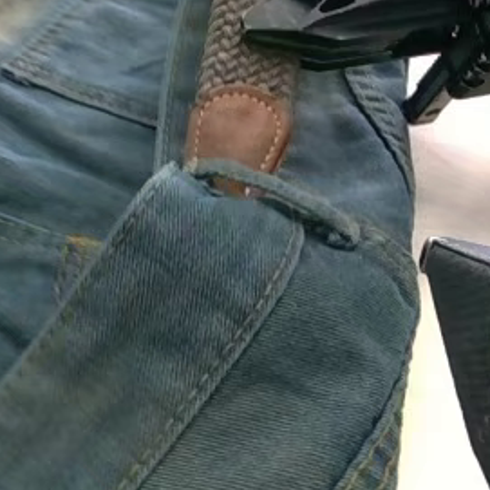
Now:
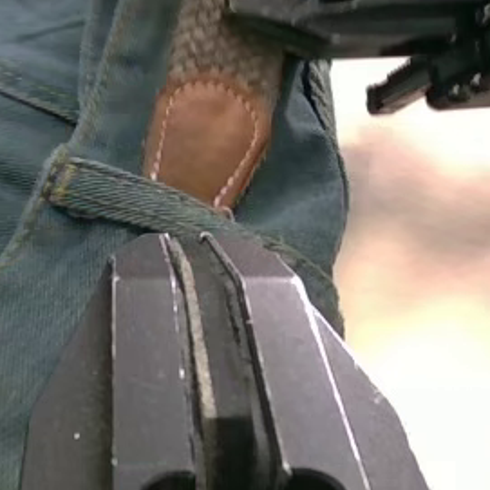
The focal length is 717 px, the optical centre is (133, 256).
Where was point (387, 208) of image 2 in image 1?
[458, 198]
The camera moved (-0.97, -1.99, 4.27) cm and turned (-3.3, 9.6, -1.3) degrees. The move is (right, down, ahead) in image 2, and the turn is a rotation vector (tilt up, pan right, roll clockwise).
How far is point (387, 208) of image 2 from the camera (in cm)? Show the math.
Match in image 1: (458, 198)
Lens distortion: small
Without the rotation = (458, 198) rotated by (3.3, -9.6, 1.3) degrees = (325, 166)
Shift in x = 325 − 387 = -62 px
Pixels from centre = 325 − 133 = 192 px
Depth = (focal length × move right − pixels from centre × move ahead) / shift = (717 × (-0.97) − 192 × 4.27) / (-62) = (-695.49 − 819.84) / (-62) = -1515.33 / (-62) = 24.4 cm
